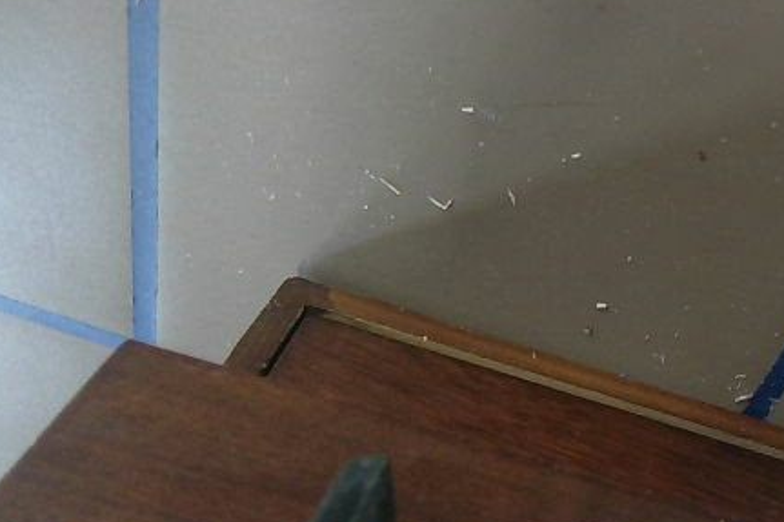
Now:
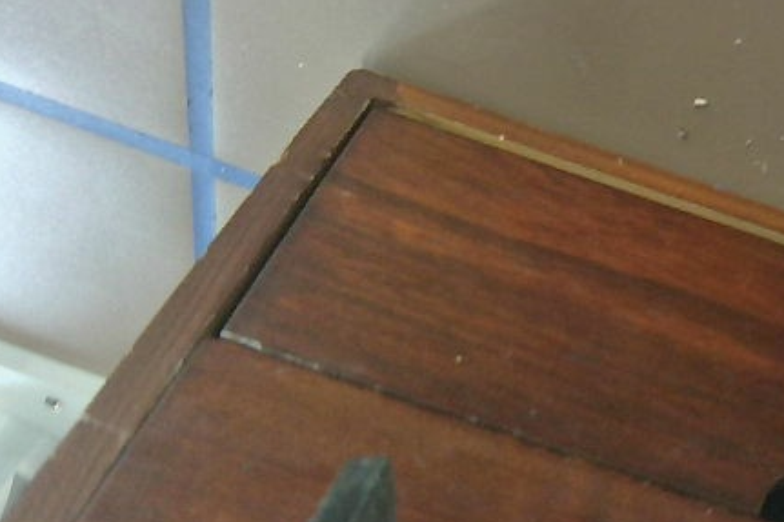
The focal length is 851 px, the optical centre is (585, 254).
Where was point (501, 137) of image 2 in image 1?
[424, 337]
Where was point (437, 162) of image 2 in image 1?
[364, 367]
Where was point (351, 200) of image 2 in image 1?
hidden
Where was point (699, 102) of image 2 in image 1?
[600, 306]
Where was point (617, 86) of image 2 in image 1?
[527, 292]
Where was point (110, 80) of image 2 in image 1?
[60, 281]
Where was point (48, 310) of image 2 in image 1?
out of view
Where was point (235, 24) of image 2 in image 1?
[180, 237]
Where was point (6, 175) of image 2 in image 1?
out of view
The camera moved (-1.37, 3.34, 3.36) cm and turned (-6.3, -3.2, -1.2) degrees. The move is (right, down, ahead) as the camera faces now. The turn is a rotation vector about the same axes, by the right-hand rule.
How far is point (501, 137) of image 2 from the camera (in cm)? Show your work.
In image 1: (424, 337)
Lens distortion: small
Without the rotation = (424, 337) rotated by (6.3, 3.2, 1.2) degrees = (473, 240)
Parallax in y = 240 - 137 = 103 px
Pixels from centre = 240 - 254 = -14 px
Depth = (focal length * move down - pixels from centre * move ahead) / parallax = (851 * 3.34 - (-14) * 3.36) / 103 = (2842.34 - (-47.04)) / 103 = 2889.38 / 103 = 28.1 cm
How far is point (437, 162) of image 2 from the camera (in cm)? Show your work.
In image 1: (364, 367)
Lens distortion: small
Without the rotation = (364, 367) rotated by (6.3, 3.2, 1.2) degrees = (414, 268)
Parallax in y = 268 - 162 = 106 px
Pixels from centre = 268 - 254 = 14 px
Depth = (focal length * move down - pixels from centre * move ahead) / parallax = (851 * 3.34 - 14 * 3.36) / 106 = (2842.34 - 47.04) / 106 = 2795.3 / 106 = 26.4 cm
